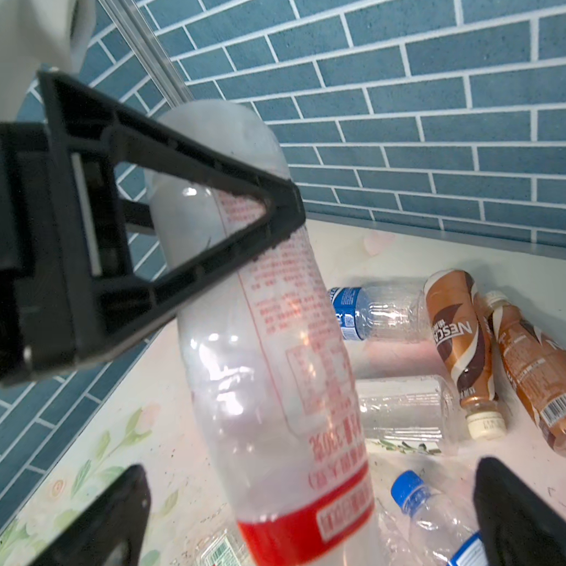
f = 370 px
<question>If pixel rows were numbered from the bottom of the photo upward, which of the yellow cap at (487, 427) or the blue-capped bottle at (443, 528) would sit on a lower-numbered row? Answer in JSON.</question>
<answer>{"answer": "the blue-capped bottle"}</answer>
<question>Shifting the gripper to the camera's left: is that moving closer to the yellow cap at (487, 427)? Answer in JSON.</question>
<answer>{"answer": "no"}</answer>
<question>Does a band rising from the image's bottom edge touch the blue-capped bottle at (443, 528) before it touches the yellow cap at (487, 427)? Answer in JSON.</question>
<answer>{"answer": "yes"}</answer>
